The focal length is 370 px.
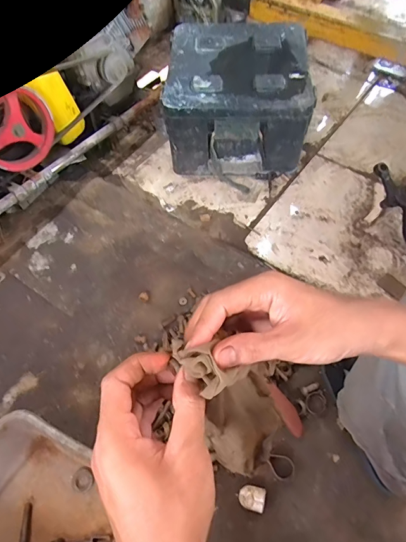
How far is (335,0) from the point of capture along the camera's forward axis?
1470 mm

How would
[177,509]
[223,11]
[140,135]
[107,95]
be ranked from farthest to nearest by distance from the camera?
[223,11], [140,135], [107,95], [177,509]

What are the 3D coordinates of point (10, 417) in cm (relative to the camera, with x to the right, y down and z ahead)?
(-32.7, 24.8, 62.4)

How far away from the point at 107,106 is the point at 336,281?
30.79 inches

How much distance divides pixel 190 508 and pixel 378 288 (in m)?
0.786

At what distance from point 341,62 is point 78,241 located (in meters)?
1.066

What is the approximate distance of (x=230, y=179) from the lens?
1043mm

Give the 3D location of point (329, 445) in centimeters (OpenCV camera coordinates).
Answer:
(23.6, 32.6, 68.4)

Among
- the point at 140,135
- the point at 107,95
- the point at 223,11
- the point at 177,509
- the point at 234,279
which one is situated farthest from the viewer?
the point at 223,11

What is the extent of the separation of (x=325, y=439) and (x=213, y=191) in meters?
0.670

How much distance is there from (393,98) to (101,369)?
1159 millimetres

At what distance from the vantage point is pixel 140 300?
0.856m

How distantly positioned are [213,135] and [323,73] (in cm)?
56.8

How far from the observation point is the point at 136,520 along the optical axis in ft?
0.639

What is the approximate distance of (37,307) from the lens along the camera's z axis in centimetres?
86.2

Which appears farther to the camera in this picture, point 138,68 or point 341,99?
point 341,99

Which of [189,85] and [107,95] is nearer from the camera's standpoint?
[189,85]

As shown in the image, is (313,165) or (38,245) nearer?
(38,245)

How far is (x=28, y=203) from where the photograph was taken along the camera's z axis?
3.267 feet

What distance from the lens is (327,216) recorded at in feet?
3.183

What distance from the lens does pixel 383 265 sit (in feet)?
2.918

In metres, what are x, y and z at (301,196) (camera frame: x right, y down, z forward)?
(0.267, -0.202, 1.001)

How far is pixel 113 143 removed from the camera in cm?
112.8
